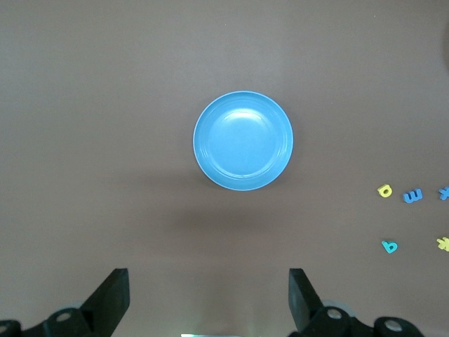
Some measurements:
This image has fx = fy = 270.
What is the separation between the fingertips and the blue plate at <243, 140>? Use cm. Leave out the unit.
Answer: 41.1
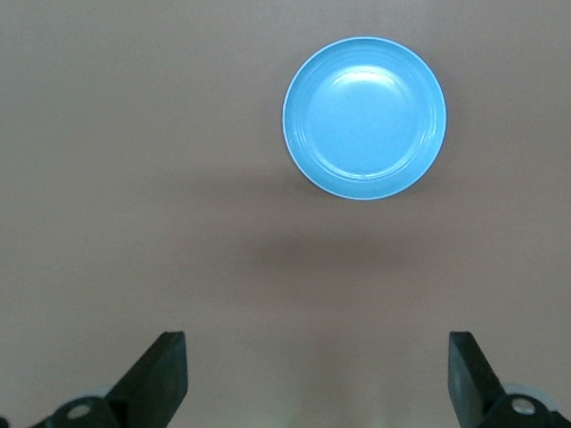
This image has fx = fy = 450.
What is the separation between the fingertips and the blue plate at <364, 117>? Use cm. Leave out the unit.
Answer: 41.4
